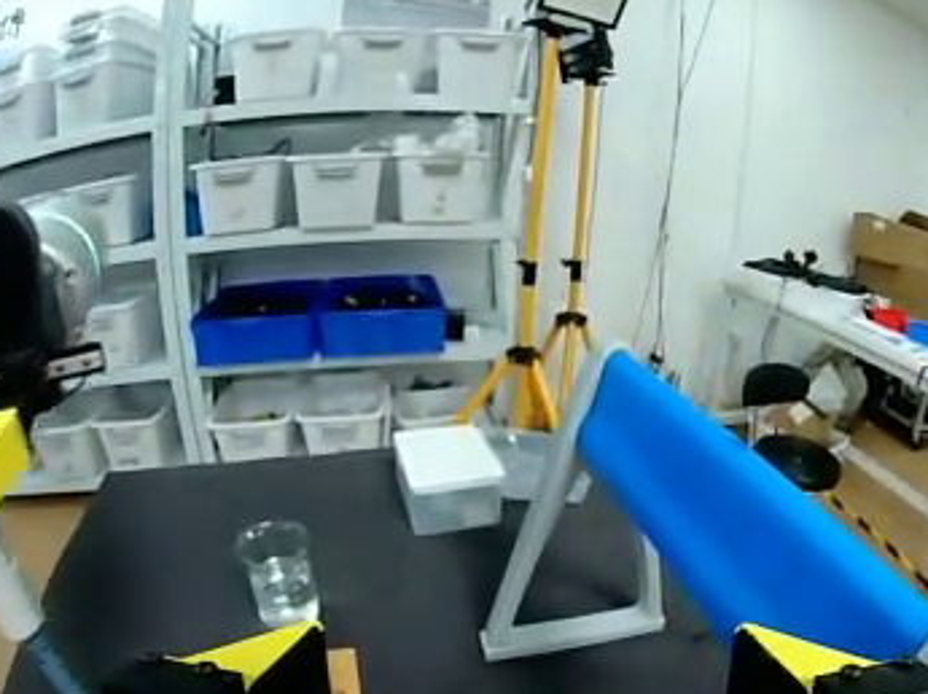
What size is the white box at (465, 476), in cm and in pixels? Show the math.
Actual size ≈ 11.2 cm
Edge pixels: (399, 486), (503, 471)
Size in the image = √((503 - 399)² + (486 - 471)²) = 105 px
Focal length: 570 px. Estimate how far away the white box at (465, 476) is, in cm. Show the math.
Depth = focal length × actual size / size in the image = 570 × 11.2 / 105 = 60.8 cm
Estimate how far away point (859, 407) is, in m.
2.737
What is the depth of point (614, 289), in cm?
255.7
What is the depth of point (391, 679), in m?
0.423
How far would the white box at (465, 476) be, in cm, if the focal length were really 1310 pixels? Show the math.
Depth = focal length × actual size / size in the image = 1310 × 11.2 / 105 = 139.7 cm
